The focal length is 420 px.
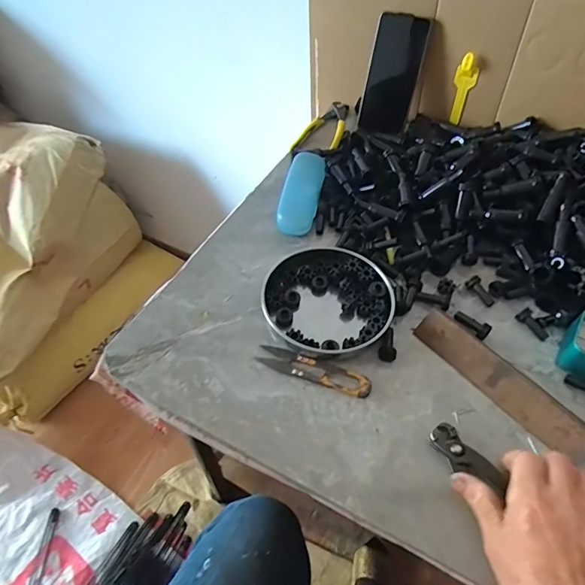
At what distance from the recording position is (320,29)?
0.74m

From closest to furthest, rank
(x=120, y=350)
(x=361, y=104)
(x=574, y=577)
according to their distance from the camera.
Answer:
1. (x=574, y=577)
2. (x=120, y=350)
3. (x=361, y=104)

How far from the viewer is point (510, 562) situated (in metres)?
0.29

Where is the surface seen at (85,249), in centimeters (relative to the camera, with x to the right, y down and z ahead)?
(-58.0, -12.1, 118.8)

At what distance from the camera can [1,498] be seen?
1.10 metres

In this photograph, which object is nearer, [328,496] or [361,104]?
[328,496]

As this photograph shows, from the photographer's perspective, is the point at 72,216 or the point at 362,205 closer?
the point at 362,205

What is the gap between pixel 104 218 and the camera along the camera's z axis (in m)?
1.20

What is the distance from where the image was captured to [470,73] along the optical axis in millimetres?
655

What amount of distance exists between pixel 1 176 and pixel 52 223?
0.526ft

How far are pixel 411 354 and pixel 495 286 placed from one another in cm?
14.3

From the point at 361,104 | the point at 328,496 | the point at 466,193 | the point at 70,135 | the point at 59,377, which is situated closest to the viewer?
the point at 328,496

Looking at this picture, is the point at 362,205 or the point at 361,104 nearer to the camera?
the point at 362,205

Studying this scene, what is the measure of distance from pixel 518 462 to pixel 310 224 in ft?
1.18

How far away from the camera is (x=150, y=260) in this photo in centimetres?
141.1

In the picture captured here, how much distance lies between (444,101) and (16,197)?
1009 mm

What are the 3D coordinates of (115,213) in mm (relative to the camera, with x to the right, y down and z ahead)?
(-511, -227, 1226)

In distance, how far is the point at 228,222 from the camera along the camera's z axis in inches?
22.72

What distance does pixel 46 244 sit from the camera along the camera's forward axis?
108.7 cm

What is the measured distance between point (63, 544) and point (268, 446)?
0.97 m

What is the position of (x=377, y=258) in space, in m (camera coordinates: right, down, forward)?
(0.104, -0.042, 0.520)

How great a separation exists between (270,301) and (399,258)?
0.17m

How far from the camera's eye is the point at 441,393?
42.5 cm
